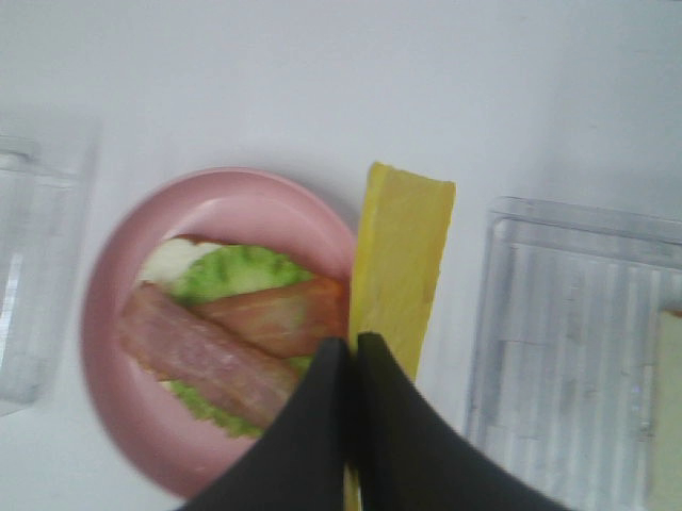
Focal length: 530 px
Input: Of the spot at pixel (635, 143) and the spot at pixel (143, 100), which lies nearer to the camera?
Output: the spot at pixel (635, 143)
Input: what depth is the spot at pixel (618, 185) at
Use cm.
Output: 31.6 cm
Input: Camera-to-spot at pixel (620, 251) range, in cm?
Output: 31.0 cm
Input: What's the z-distance of the spot at pixel (655, 193) from the camera, in cm?
Output: 31.1 cm
Input: Between the spot at pixel (163, 291) and the spot at pixel (660, 328), what's closest to the camera?
Output: the spot at pixel (660, 328)
